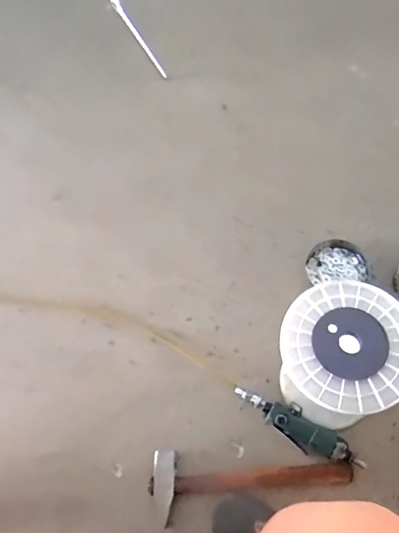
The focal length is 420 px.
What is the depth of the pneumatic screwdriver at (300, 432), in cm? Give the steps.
Opposite edges: (235, 392), (366, 467)
True size across the view ~ 26.6 cm
Size in pixels = sqrt((366 - 235)**2 + (467 - 392)**2) = 151 px
Depth = focal length * true size / size in pixels = 420 * 26.6 / 151 = 74.0 cm
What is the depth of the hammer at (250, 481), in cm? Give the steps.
Opposite edges: (157, 510), (350, 463)
True size across the view ~ 33.6 cm
Size in pixels = sqrt((350 - 157)**2 + (510 - 463)**2) = 199 px
Depth = focal length * true size / size in pixels = 420 * 33.6 / 199 = 70.9 cm
